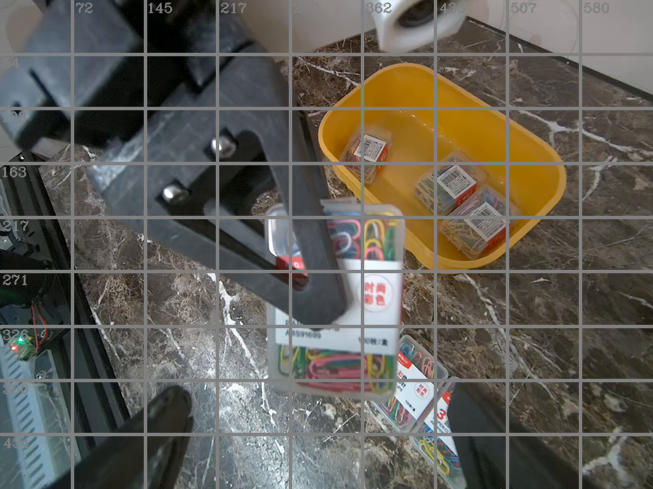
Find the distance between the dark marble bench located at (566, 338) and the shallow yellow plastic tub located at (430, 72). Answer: About 30.6 cm
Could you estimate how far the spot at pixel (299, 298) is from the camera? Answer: About 9.0 cm
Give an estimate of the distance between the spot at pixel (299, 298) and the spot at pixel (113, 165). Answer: About 7.0 cm
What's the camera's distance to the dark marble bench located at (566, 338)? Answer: About 27.3 cm
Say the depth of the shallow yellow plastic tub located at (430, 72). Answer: About 33.2 cm
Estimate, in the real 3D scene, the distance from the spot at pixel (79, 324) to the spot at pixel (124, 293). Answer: About 7.0 cm
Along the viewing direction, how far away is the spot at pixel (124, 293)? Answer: About 37.8 cm
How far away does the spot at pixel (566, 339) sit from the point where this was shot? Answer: About 27.2 cm
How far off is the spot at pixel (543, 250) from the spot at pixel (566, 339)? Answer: About 8.7 cm
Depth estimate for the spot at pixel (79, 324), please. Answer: About 37.0 cm
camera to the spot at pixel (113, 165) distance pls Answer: About 8.3 cm
